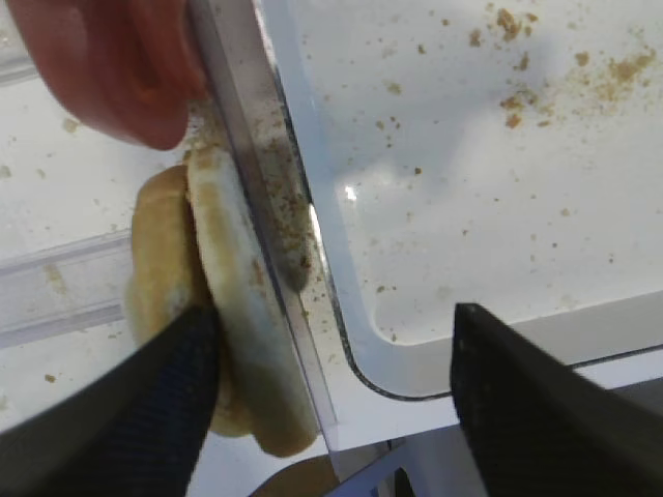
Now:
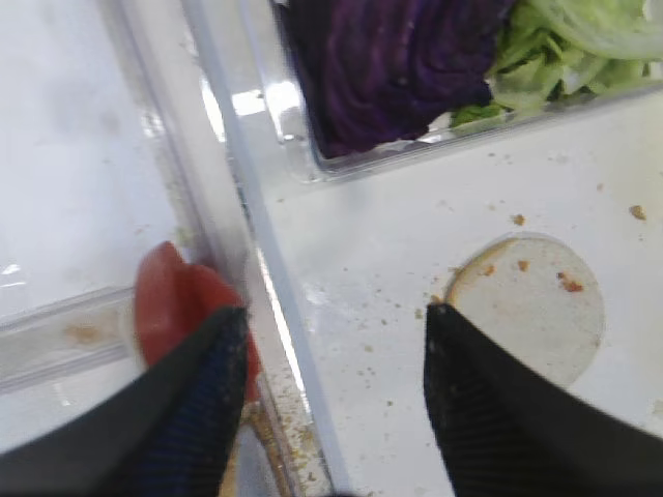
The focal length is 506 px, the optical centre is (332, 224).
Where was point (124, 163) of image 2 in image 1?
out of view
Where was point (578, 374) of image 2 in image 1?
out of view
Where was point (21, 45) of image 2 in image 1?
out of view
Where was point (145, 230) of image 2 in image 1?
out of view
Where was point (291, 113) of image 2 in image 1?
out of view
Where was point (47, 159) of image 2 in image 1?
out of view
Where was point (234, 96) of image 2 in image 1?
out of view
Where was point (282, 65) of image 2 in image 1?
out of view
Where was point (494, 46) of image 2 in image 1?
out of view
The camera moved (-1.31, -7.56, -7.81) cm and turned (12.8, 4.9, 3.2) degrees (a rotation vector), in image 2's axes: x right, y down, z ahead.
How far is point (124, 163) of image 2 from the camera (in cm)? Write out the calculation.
Match in image 1: out of view, so can't triangulate
Depth ≈ 24.9 cm
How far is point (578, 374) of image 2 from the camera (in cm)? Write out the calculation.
Match in image 1: out of view, so can't triangulate
Depth ≈ 29.5 cm
